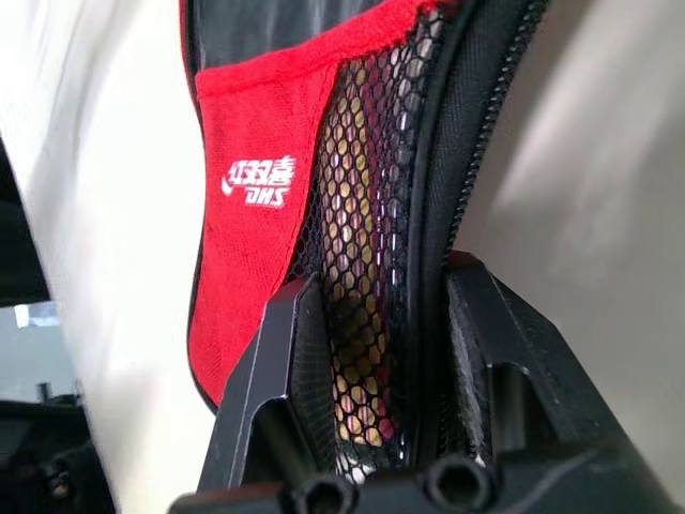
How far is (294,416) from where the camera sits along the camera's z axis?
0.205 ft

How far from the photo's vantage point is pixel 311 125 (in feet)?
0.340

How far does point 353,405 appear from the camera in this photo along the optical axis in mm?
87

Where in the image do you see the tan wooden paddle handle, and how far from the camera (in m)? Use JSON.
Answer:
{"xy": [360, 312], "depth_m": 0.084}

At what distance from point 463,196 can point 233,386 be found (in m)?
0.050

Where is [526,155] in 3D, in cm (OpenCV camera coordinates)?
(4.1, -2.2, 9.2)

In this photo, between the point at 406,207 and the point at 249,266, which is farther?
the point at 249,266

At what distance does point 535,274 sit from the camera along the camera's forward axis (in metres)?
0.091

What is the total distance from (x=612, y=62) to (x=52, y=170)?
33.5 centimetres

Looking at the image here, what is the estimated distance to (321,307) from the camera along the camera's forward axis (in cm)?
9.2

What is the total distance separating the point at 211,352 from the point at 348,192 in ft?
0.271

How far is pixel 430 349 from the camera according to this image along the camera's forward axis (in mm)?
77

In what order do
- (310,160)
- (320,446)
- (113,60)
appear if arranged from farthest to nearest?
1. (113,60)
2. (310,160)
3. (320,446)

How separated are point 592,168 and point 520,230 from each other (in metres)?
0.018

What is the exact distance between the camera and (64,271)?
0.276m

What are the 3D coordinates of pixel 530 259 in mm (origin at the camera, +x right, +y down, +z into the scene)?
(42, 1, 91)

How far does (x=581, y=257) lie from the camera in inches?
3.36

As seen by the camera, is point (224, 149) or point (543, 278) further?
point (224, 149)
